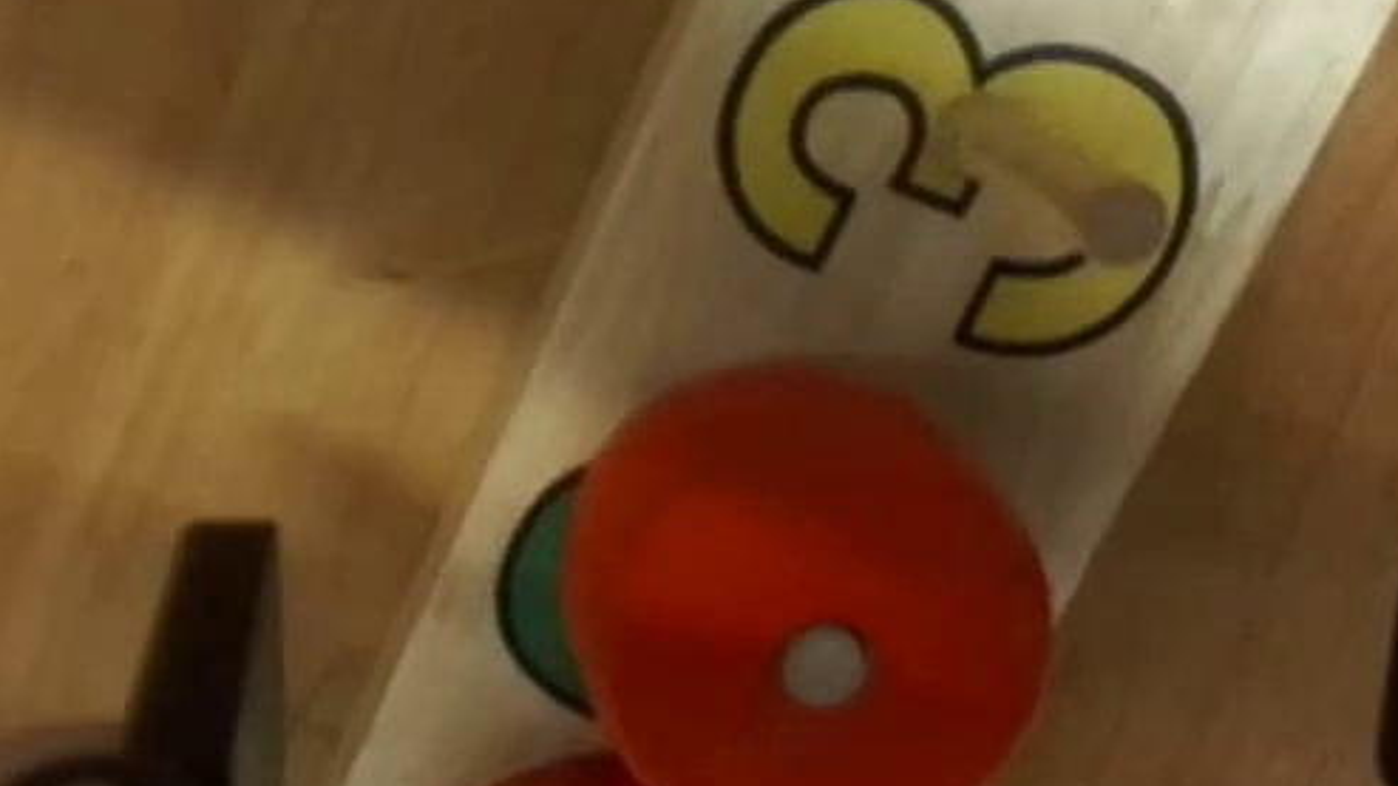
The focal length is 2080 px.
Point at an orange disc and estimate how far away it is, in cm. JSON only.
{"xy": [801, 560], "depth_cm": 16.1}
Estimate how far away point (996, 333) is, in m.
0.178
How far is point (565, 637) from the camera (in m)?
0.185
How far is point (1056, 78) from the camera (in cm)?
17.1
